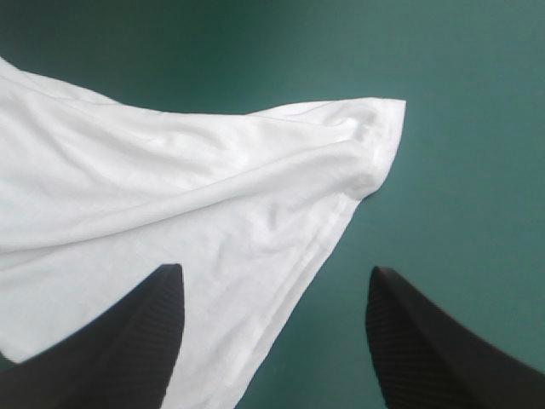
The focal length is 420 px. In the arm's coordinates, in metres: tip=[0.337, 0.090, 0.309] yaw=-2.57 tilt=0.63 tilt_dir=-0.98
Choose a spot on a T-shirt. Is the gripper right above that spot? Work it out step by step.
T-shirt: at (169, 195)
Going straight down, the gripper lands at: (274, 299)
Error right in the image ≈ -0.092 m
Error up in the image ≈ 0.085 m
Image right, in the arm's axes = (cos(yaw), sin(yaw)) = (cos(-2.57), sin(-2.57)) = (-0.841, -0.541)
Image up, in the arm's axes = (-sin(yaw), cos(yaw)) = (0.541, -0.841)
Move = error right × image right + error up × image up = -0.092 × (-0.841, -0.541) + 0.085 × (0.541, -0.841) = (0.123, -0.022) m
New position = tip + move = (0.337, 0.090) + (0.123, -0.022) = (0.460, 0.068) m
Distance to move = √(0.123² + (-0.022)²) = 0.125 m
Lined up (within 0.02 m)? 0.125 ≥ 0.02, so no
